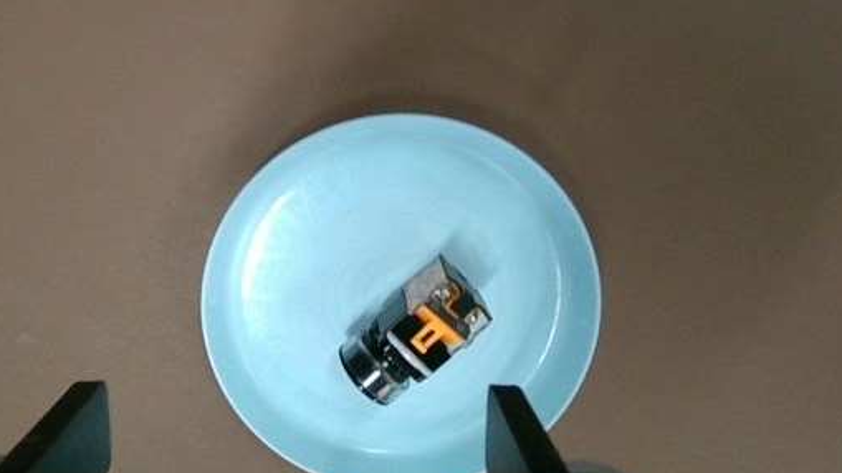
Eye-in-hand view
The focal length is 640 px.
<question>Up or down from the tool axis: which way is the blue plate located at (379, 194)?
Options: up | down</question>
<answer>up</answer>
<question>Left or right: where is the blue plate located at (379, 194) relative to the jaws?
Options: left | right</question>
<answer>right</answer>
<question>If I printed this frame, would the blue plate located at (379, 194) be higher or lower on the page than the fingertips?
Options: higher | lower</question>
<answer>higher</answer>
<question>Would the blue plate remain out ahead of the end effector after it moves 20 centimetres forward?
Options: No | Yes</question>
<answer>No</answer>
